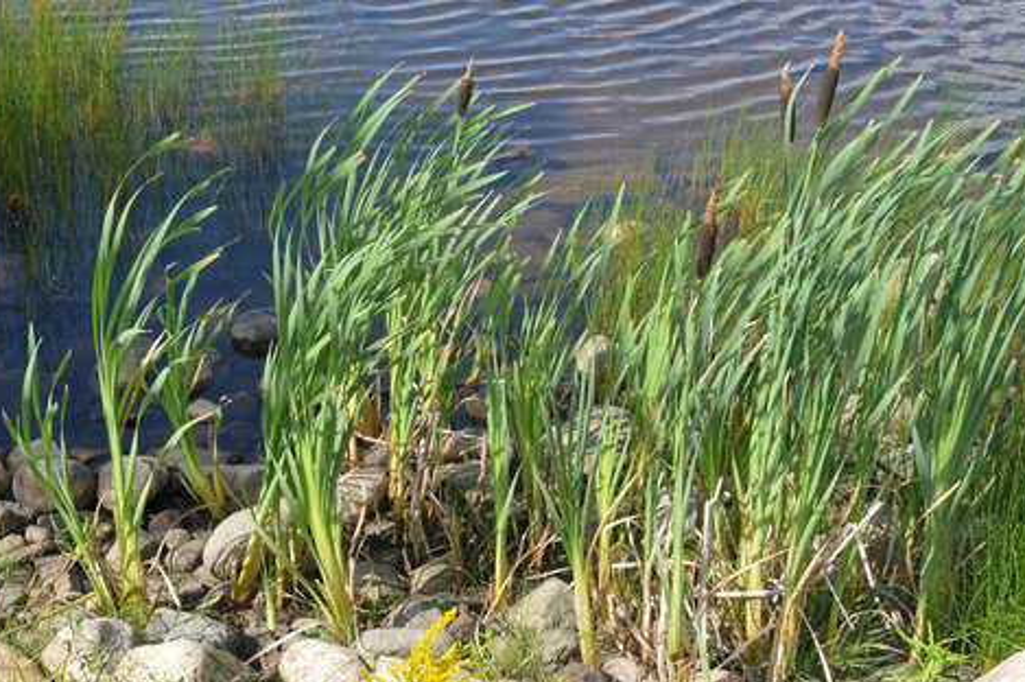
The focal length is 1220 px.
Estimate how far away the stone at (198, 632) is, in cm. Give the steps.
Endpoints: (147, 623), (239, 635)
True span: about 20.0 cm
Apparent span = sqrt((239 - 147)^2 + (635 - 623)^2) = 93 px
Depth = focal length * true span / apparent span = 1220 * 20.0 / 93 = 262.4 cm
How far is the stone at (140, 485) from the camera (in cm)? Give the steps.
Endpoints: (97, 482), (167, 482)
True span: about 20.1 cm
Apparent span = 167 - 97 = 70 px
Depth = focal length * true span / apparent span = 1220 * 20.1 / 70 = 350.3 cm
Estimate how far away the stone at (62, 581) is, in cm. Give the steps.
Endpoints: (36, 582), (84, 583)
True span: about 11.8 cm
Apparent span = sqrt((84 - 36)^2 + (583 - 582)^2) = 48 px
Depth = focal length * true span / apparent span = 1220 * 11.8 / 48 = 299.9 cm
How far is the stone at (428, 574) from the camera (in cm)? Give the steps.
Endpoints: (409, 575), (451, 575)
True span: about 10.4 cm
Apparent span = 451 - 409 = 42 px
Depth = focal length * true span / apparent span = 1220 * 10.4 / 42 = 302.1 cm
